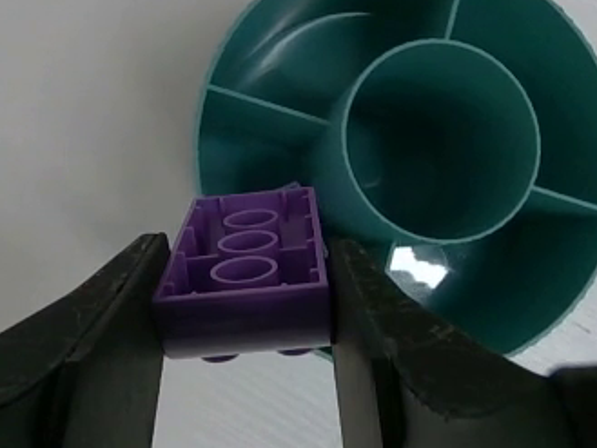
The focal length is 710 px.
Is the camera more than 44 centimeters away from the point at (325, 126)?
no

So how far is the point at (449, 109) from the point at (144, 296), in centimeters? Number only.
17.3

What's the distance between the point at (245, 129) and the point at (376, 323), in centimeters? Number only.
16.4

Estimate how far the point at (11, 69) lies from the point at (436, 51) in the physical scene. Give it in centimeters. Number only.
19.3

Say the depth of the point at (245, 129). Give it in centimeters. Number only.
25.0

